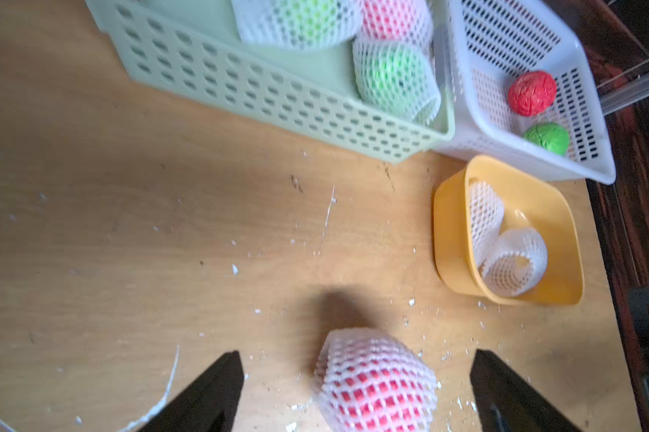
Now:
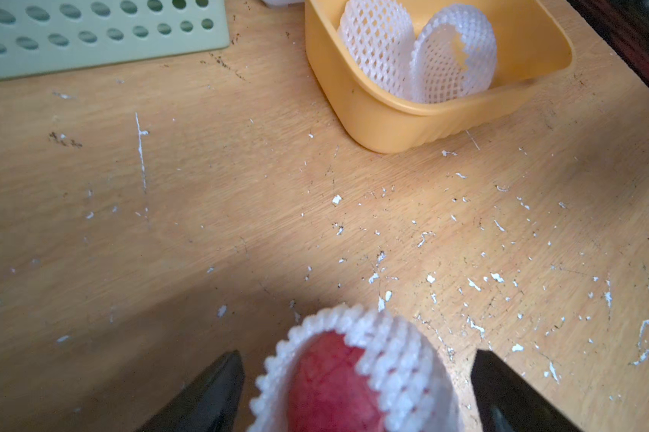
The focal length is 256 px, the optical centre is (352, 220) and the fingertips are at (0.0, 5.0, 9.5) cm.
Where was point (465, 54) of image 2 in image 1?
[525, 274]
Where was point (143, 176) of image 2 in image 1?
[324, 229]
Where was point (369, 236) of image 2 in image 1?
[418, 337]
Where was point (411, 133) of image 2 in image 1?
[472, 292]
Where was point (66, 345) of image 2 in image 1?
[258, 315]
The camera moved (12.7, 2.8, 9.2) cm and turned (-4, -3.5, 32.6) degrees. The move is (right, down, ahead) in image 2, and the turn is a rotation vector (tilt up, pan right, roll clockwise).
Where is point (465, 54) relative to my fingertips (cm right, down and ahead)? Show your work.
Match in image 1: (525, 274)
Lens distortion: small, but non-square pixels can throw off triangulation
Estimated depth ≈ 18.1 cm
Right of the camera ≈ 8.0 cm
Down from the camera ≈ -11.1 cm
Offset = (right, down, depth) - fingertips = (8.0, -11.1, 18.1) - (0.0, 5.0, 9.5) = (8.0, -16.1, 8.6) cm
Would closing now pinch that exact spot? no
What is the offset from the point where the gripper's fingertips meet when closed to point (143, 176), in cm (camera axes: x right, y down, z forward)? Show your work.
Match in image 1: (324, 229)
Lens distortion: small
With the camera's turn undone = (324, 229) rotated by (4, 3.5, -32.6) degrees = (343, 221)
Parallax in x = 343 - 143 = 200 px
Pixels from centre = 343 - 352 = -9 px
Depth = (focal length * move right - pixels from centre * move ahead) / parallax = (256 * 12.7 - (-9) * 9.2) / 200 = (3251.2 - (-82.8)) / 200 = 3334 / 200 = 16.7 cm
Right of the camera ≈ -13.7 cm
Down from the camera ≈ -2.7 cm
Offset = (right, down, depth) - fingertips = (-13.7, -2.7, 16.7) - (0.0, 5.0, 9.5) = (-13.7, -7.7, 7.2) cm
Would closing now pinch that exact spot? no
